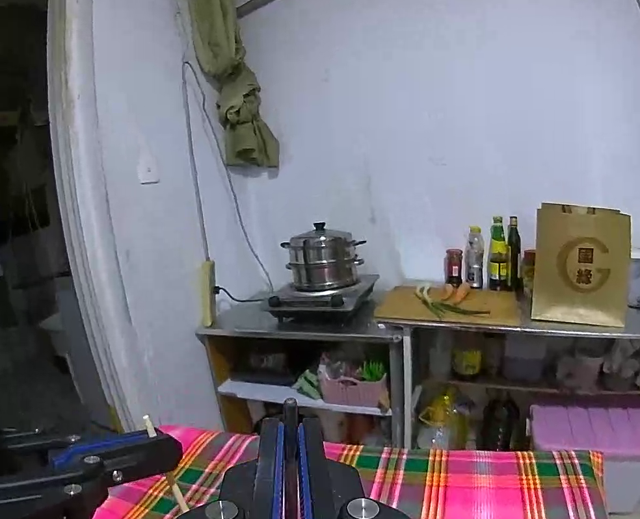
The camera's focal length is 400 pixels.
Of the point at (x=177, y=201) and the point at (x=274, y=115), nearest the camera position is the point at (x=177, y=201).
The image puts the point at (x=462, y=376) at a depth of 139 cm.
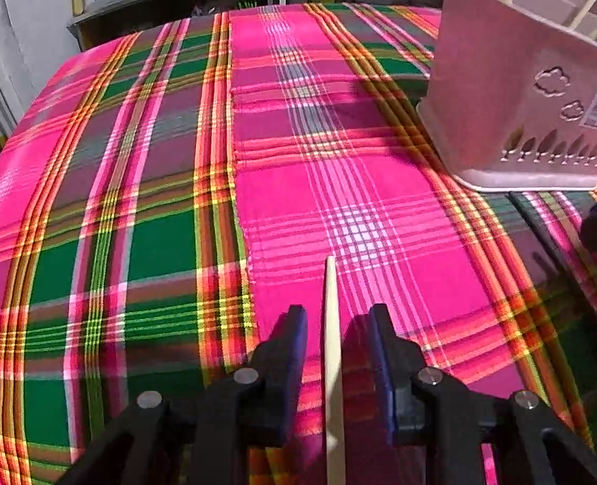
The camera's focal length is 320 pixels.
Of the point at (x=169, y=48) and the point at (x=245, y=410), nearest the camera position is the point at (x=245, y=410).
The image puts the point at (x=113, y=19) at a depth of 83 cm.
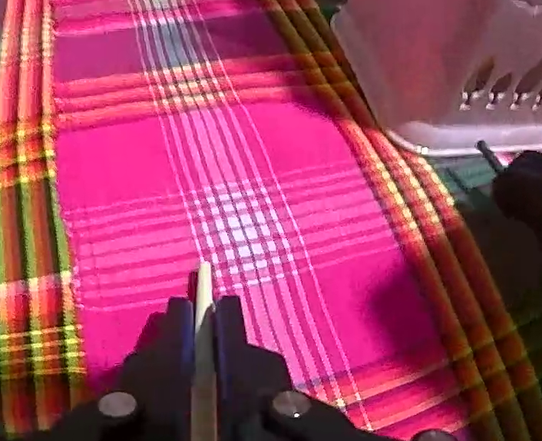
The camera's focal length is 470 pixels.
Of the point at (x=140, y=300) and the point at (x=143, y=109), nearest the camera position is the point at (x=140, y=300).
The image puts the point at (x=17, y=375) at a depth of 11 cm.
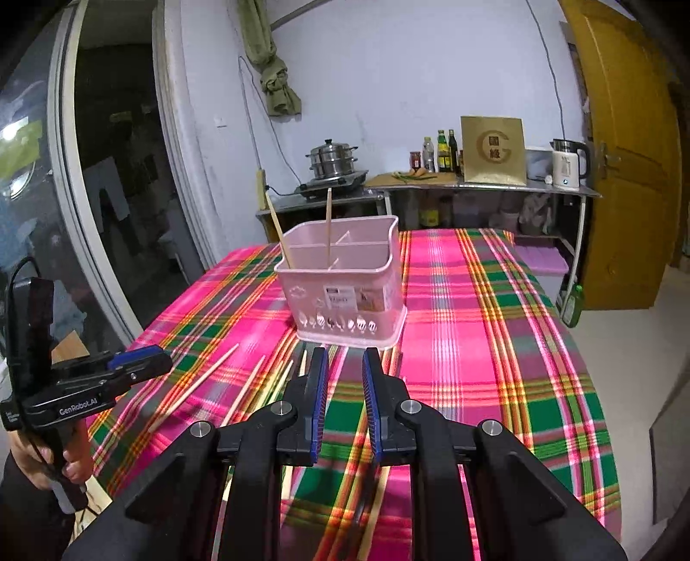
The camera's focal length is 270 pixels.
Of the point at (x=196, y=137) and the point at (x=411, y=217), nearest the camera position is the point at (x=196, y=137).
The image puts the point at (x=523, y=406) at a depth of 20 cm.
